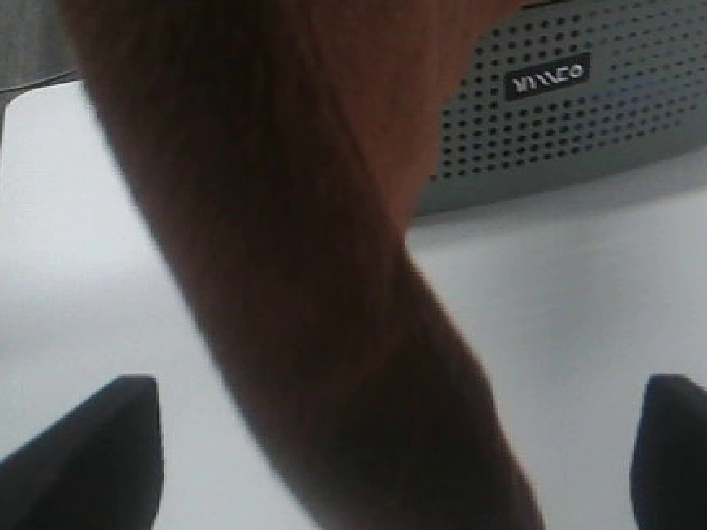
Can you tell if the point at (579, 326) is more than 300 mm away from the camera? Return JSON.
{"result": true}
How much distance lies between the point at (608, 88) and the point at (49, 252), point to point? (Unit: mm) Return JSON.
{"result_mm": 355}
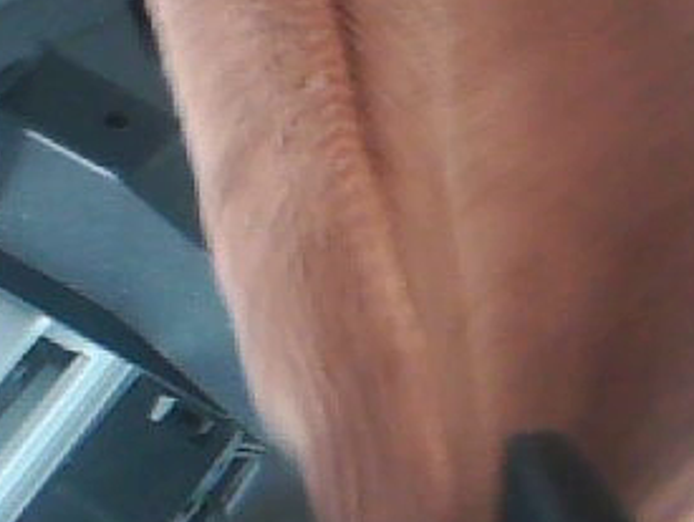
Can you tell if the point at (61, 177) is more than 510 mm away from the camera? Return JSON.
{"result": false}
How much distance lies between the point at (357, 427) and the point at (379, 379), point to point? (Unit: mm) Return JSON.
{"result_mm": 5}
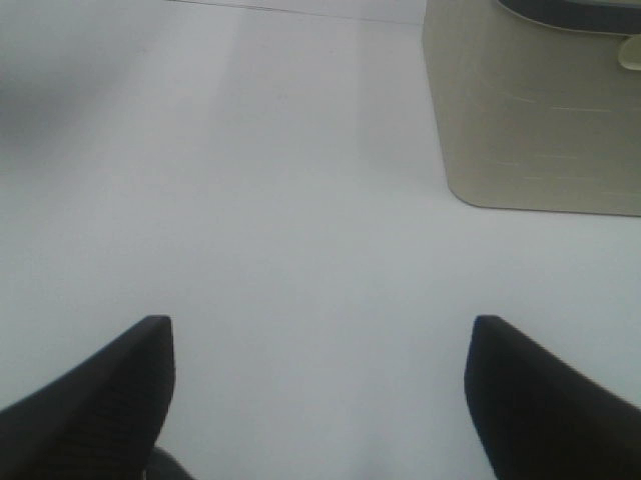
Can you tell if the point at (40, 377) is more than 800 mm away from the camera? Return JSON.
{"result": false}
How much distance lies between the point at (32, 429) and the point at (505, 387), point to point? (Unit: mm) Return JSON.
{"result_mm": 83}
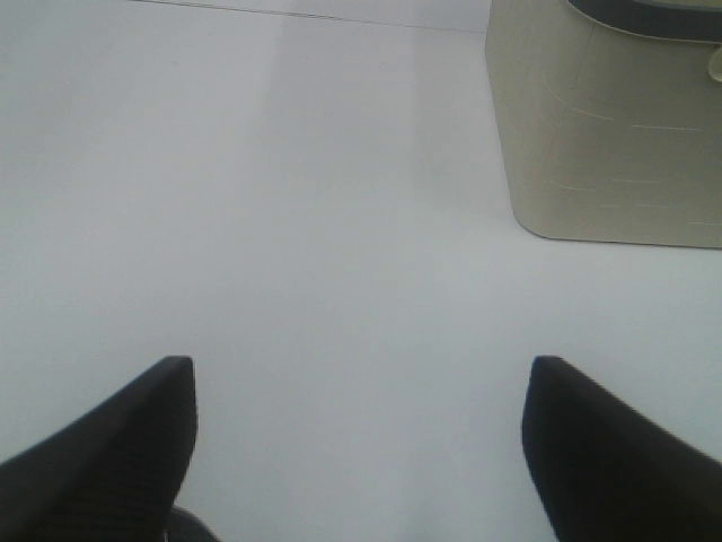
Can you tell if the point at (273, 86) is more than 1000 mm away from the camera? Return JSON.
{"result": false}
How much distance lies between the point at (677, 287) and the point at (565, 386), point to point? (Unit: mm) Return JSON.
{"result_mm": 396}
